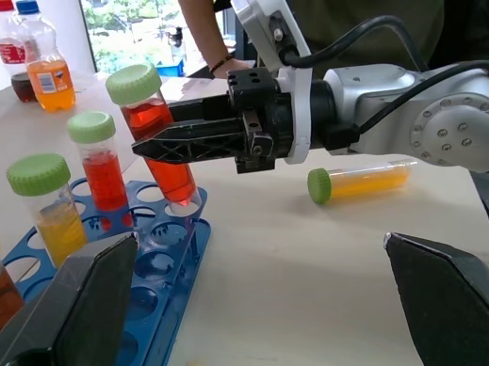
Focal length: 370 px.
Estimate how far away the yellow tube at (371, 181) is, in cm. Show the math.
True size ≈ 11.1 cm
Edge pixels: (308, 187), (407, 178)
Apparent size = √((407 − 308)² + (187 − 178)²) = 99 px
Depth = focal length × true size / apparent size = 370 × 11.1 / 99 = 41.5 cm
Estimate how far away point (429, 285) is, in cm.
8.2
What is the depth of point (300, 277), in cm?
31.7
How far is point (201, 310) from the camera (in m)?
0.297
